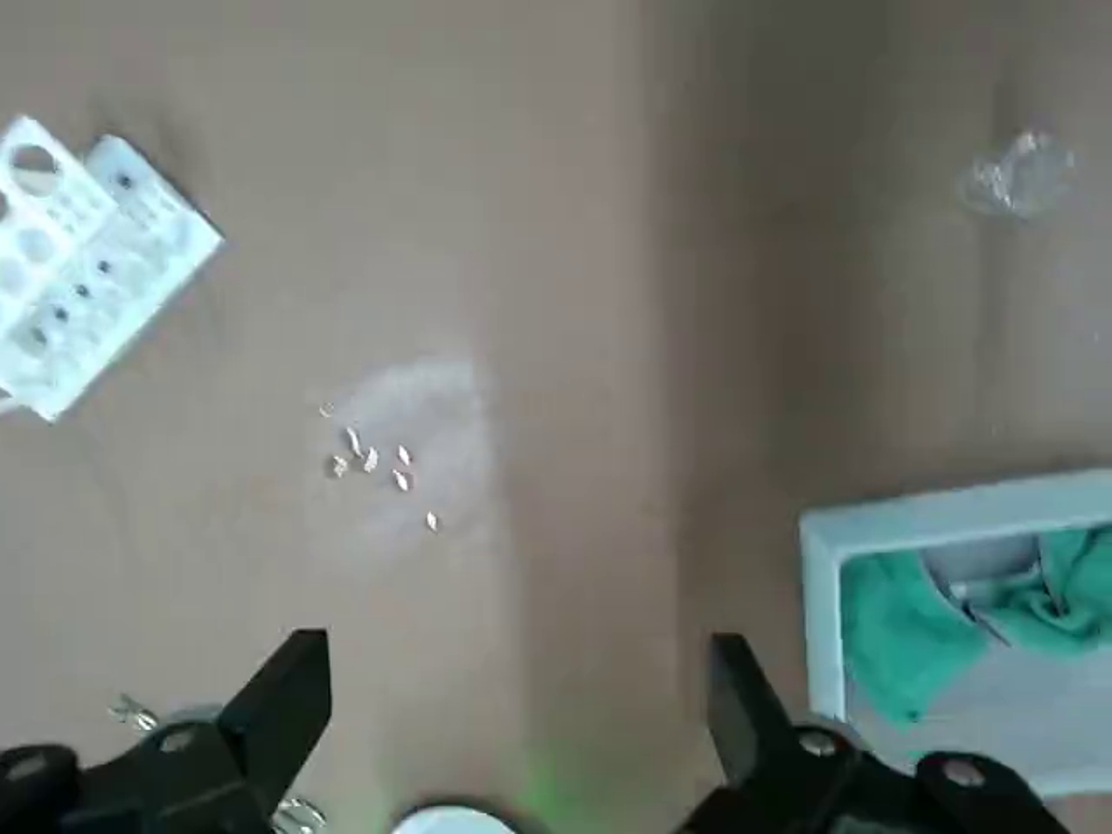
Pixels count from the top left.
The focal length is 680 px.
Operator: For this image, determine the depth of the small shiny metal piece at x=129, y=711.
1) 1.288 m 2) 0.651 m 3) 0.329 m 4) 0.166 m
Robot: 2
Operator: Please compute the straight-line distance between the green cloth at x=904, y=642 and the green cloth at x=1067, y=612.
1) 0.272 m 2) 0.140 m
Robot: 2
